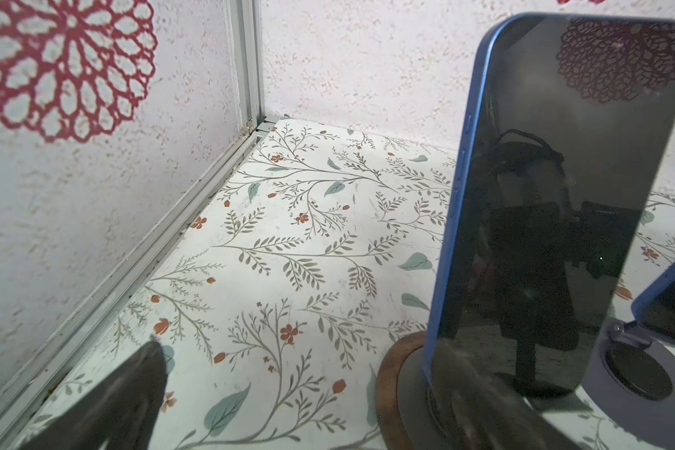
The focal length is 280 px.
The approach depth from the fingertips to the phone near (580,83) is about 38 mm.
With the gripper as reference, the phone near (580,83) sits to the right.
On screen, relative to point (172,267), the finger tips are lower.
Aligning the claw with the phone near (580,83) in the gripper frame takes 95 mm right and 77 mm up.
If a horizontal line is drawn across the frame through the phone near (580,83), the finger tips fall below it.
